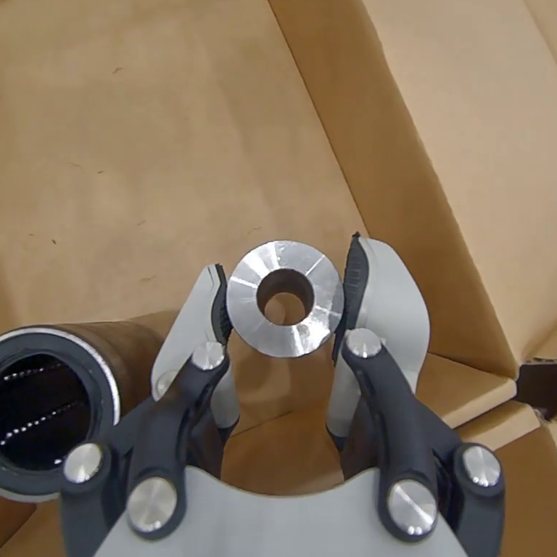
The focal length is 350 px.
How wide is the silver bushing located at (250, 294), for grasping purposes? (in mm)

Approximately 37 mm.

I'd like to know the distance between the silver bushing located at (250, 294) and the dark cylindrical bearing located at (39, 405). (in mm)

Approximately 77 mm.

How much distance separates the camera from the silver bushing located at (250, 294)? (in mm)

Approximately 111 mm.

